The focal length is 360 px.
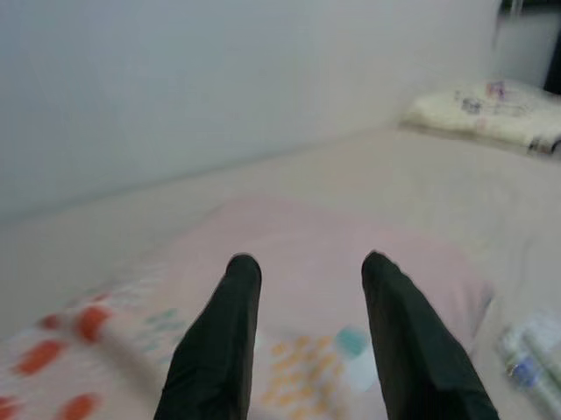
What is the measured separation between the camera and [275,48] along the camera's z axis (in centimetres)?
82.9

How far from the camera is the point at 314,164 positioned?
0.839 metres

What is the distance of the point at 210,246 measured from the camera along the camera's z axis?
34.5cm

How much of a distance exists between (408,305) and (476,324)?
0.255 metres

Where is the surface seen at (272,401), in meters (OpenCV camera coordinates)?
(-0.005, 0.110, 0.205)

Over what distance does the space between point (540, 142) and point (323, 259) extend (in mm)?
874

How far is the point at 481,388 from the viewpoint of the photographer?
6.2 centimetres

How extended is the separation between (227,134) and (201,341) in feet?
2.680

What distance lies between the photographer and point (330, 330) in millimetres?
245

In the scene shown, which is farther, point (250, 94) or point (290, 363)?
point (250, 94)

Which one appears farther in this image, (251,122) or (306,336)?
(251,122)

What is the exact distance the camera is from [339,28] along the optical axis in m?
0.888

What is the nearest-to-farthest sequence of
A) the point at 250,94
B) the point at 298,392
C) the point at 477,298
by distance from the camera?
the point at 298,392 → the point at 477,298 → the point at 250,94

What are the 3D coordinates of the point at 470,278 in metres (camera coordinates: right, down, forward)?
(0.170, 0.062, 0.320)

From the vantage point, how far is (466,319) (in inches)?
11.13

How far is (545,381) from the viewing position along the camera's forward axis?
0.322m

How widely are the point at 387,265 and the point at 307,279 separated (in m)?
0.198

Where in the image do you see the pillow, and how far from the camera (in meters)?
(297, 235), 0.341 meters
